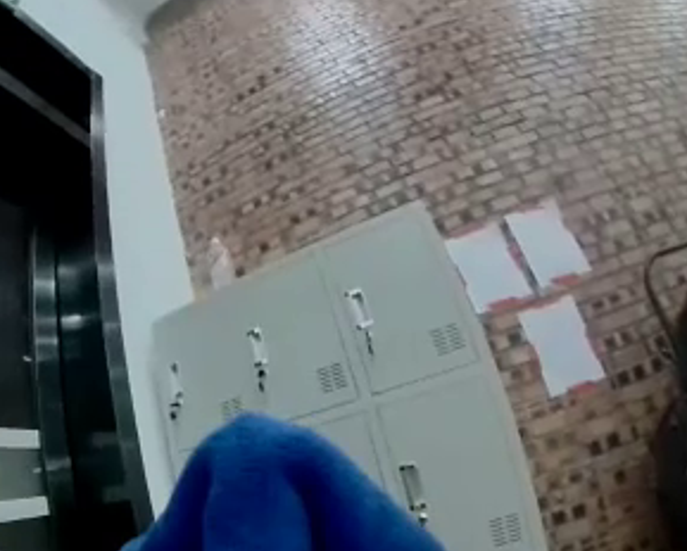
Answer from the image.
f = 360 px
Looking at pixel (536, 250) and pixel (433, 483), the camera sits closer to pixel (433, 483).
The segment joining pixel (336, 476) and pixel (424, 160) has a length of 164 centimeters.
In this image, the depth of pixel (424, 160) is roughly 159 centimeters.
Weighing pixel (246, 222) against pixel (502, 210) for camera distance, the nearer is pixel (502, 210).
